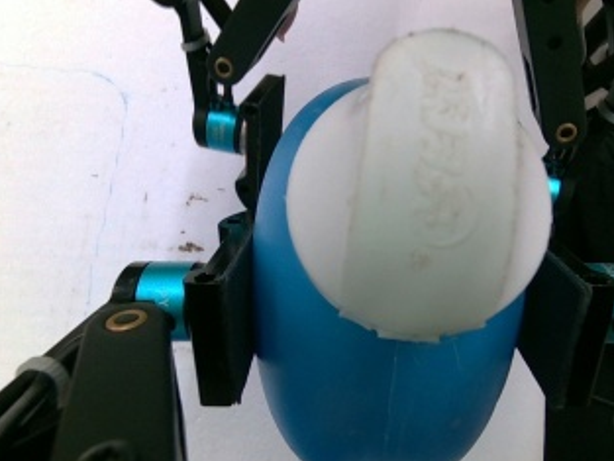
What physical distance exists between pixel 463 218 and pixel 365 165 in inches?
0.63

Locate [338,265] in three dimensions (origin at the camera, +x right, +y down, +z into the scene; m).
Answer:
(0.005, 0.006, 0.067)

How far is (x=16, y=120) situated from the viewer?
0.313 metres

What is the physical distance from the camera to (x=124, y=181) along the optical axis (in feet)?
0.981

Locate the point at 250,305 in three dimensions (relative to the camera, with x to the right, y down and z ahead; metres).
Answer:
(-0.012, 0.016, 0.091)

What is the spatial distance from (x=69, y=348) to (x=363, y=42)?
11.32 inches

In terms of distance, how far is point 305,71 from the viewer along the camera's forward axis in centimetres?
30.2

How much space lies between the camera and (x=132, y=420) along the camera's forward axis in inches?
2.09

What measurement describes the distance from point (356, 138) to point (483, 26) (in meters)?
0.291

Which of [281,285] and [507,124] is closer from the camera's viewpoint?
[507,124]

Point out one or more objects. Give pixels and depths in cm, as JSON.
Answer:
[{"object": "white cap", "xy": [422, 183], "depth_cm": 5.9}]

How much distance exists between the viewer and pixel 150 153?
301 mm

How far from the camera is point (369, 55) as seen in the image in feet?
0.986

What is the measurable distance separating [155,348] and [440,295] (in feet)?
0.142

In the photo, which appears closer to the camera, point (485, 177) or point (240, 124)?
point (485, 177)

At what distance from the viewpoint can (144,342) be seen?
0.067 metres

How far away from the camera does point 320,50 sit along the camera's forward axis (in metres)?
0.304
